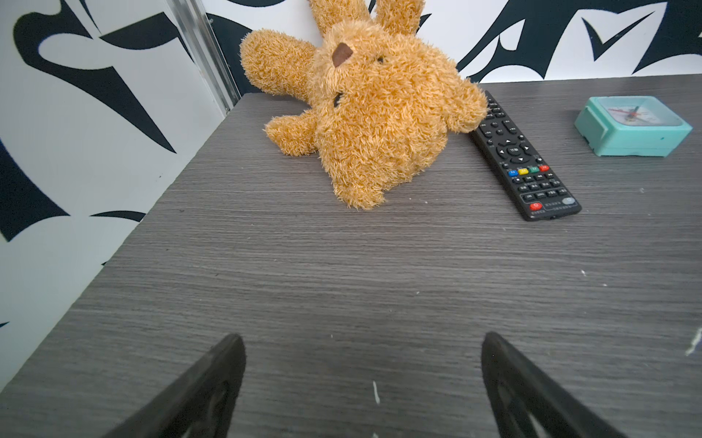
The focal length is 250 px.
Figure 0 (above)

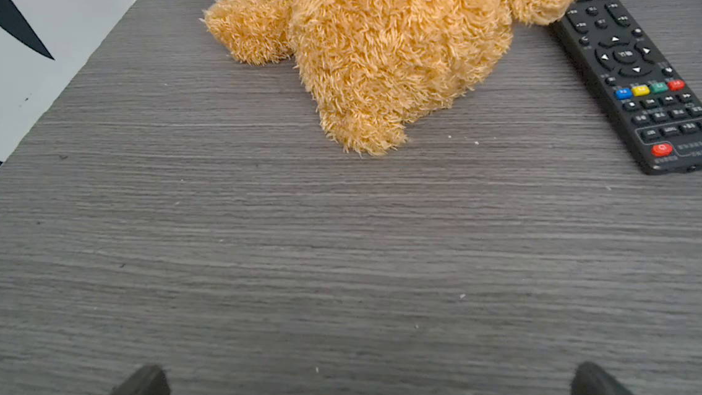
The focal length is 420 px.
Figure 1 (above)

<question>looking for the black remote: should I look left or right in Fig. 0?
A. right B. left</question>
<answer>A</answer>
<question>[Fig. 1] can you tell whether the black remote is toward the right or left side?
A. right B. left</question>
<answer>A</answer>
